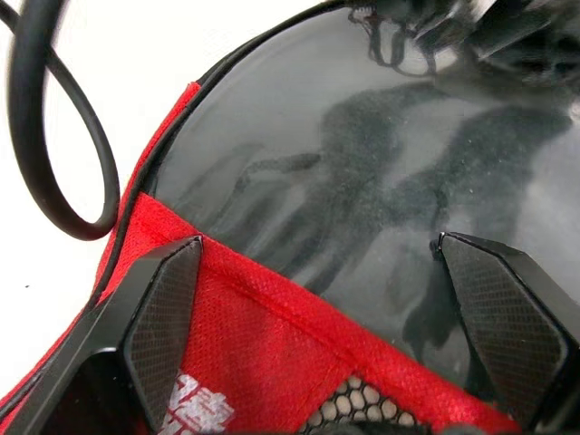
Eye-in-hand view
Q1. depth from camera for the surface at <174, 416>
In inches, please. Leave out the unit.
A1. 4

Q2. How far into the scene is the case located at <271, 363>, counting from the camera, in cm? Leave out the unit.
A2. 9

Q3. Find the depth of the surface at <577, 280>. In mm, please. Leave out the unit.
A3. 96

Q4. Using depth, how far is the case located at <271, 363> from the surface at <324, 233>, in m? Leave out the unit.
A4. 0.04

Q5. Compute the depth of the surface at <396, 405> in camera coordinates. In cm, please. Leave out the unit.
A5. 9

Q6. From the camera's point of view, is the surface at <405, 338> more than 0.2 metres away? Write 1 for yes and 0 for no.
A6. 0

